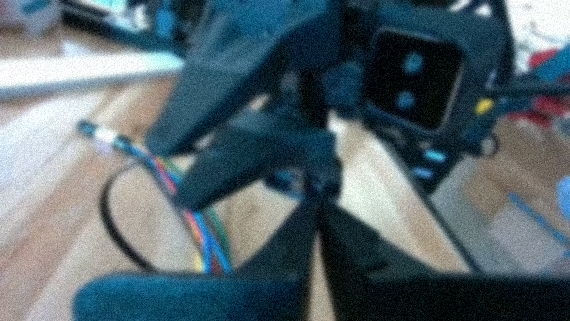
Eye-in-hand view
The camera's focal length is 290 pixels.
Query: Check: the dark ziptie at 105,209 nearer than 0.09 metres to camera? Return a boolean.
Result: False
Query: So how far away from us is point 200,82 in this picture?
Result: 0.096 metres.
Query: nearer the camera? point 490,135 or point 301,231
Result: Point 301,231.
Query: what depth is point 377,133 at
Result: 0.512 metres.
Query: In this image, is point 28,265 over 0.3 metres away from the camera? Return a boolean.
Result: False
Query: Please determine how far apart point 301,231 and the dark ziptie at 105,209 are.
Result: 0.164 metres.
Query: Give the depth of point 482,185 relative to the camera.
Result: 2.718 metres.
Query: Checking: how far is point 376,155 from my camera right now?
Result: 0.428 metres.
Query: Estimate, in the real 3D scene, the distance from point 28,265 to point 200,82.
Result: 0.135 metres.
